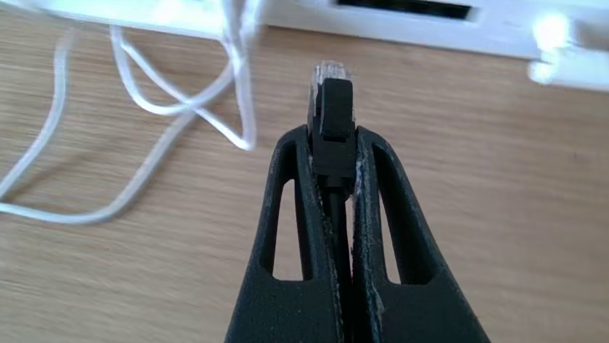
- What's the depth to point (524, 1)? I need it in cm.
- about 17.7 centimetres
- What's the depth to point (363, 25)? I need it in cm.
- about 20.4 centimetres
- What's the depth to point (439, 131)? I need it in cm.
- about 19.3 centimetres
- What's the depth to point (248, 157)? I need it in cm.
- about 18.9 centimetres
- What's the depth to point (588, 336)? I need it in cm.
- about 16.2 centimetres
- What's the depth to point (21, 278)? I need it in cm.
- about 17.2 centimetres
